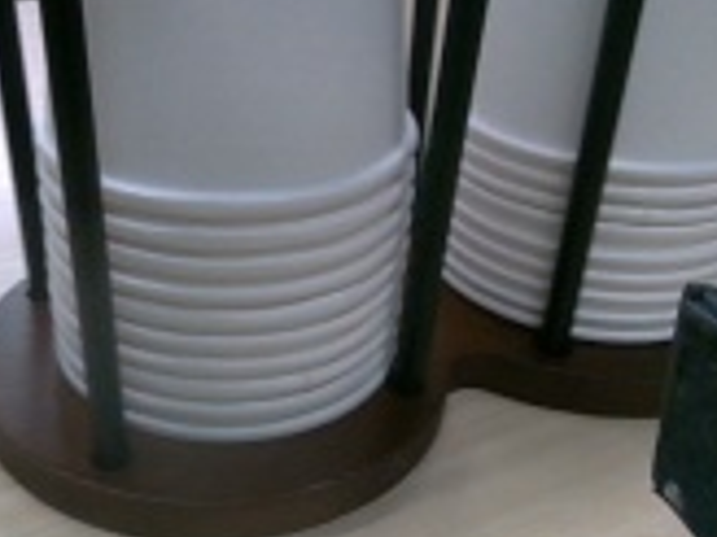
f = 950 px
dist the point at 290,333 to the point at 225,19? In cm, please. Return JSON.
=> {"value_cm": 5.9}
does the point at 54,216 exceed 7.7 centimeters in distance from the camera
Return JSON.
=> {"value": true}
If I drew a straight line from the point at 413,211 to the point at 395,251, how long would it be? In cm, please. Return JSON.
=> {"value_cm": 0.8}
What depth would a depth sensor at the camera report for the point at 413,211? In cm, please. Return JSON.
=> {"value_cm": 18.8}
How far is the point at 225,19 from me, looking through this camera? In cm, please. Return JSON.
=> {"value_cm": 14.8}
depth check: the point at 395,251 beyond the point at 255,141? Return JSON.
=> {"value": true}
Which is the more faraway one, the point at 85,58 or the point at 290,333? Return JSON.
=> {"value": "point at 290,333"}
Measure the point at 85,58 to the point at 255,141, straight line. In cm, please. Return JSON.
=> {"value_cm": 3.2}
